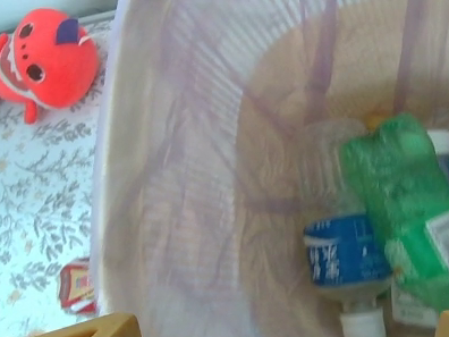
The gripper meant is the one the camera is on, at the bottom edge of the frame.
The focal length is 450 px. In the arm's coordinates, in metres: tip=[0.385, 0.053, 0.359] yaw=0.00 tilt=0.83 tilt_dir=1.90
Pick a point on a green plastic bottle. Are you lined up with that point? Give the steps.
Green plastic bottle: at (421, 224)
Going straight down, the gripper lands at: (406, 321)
Offset right in the picture ≈ 0.019 m
Offset up in the picture ≈ 0.057 m
Picture right, in the arm's axes = (cos(yaw), sin(yaw)) = (cos(0.00), sin(0.00)) = (1.000, 0.000)
Picture up, in the arm's axes = (-sin(yaw), cos(yaw)) = (0.000, 1.000)
Move = offset right × picture right + offset up × picture up = 0.019 × (1.000, 0.000) + 0.057 × (0.000, 1.000) = (0.019, 0.057) m
Goal = tip + move = (0.385, 0.053) + (0.019, 0.057) = (0.404, 0.110) m
Length of the move = √(0.019² + 0.057²) = 0.060 m
Lined up (within 0.02 m)? 0.060 ≥ 0.02, so no
